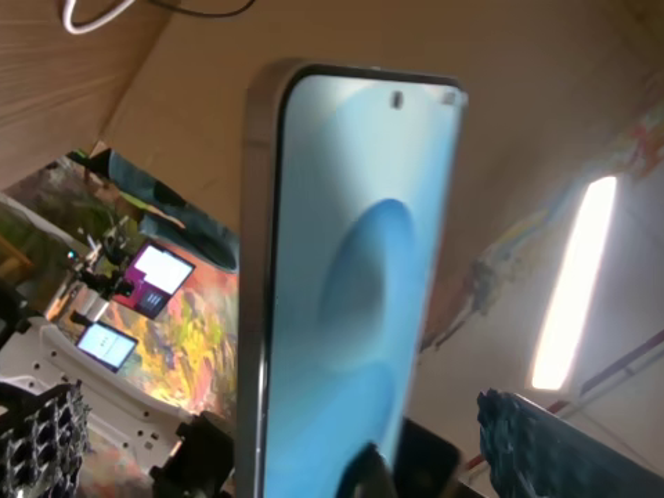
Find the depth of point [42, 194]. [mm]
2183 mm
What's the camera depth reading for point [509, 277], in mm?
2632 mm
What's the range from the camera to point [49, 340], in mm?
426 mm
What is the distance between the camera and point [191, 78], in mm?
821 mm
